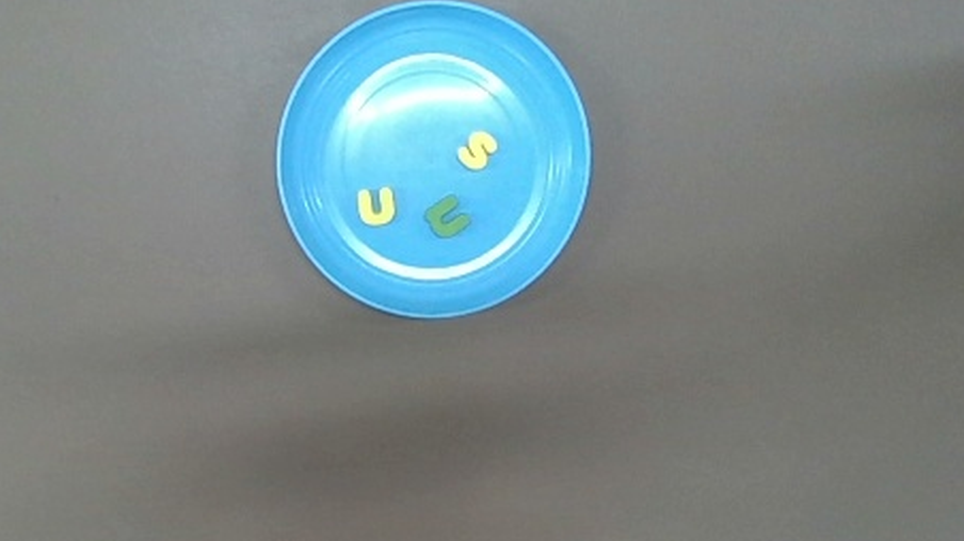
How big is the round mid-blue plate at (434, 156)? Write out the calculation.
Physical size ≈ 19.7 cm
Edges: (434, 1), (434, 316)
Size in the image = 316 - 1 = 315 px
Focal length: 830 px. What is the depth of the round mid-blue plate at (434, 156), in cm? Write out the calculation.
Depth = focal length × physical size / size in the image = 830 × 19.7 / 315 = 51.9 cm
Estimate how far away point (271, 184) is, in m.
0.547
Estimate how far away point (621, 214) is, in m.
0.549
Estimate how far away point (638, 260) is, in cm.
55.6
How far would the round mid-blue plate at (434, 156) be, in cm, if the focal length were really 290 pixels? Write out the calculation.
Depth = focal length × physical size / size in the image = 290 × 19.7 / 315 = 18.1 cm
